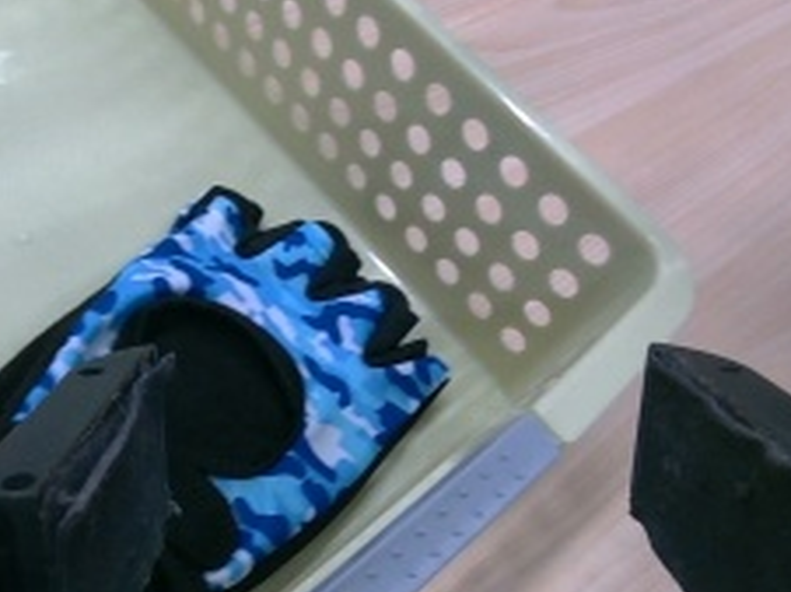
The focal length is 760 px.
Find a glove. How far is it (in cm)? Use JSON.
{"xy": [302, 387], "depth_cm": 20.8}
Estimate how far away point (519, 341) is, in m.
0.232
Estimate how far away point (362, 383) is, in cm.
22.0
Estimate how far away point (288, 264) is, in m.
0.229
